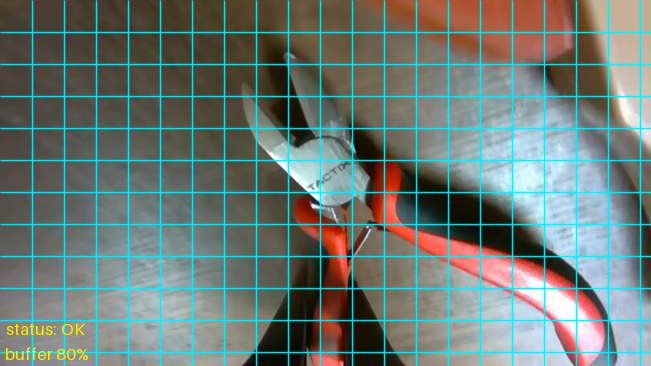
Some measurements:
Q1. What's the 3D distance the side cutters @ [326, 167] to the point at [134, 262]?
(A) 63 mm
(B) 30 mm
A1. A

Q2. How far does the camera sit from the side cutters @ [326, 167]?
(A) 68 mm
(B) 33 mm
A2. A

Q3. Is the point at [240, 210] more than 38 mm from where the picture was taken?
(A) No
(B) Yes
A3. B

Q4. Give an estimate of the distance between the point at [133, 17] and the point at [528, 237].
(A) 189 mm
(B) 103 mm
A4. B

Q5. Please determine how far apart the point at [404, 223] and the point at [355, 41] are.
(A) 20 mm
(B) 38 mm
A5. B

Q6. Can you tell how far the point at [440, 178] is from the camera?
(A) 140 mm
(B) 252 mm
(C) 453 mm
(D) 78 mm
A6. D

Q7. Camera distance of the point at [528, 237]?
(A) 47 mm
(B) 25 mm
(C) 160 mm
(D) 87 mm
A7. D

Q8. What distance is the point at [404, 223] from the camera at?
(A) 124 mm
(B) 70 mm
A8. B

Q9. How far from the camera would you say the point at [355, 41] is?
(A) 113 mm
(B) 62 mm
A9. B

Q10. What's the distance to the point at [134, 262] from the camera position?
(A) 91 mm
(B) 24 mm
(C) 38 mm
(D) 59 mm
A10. A

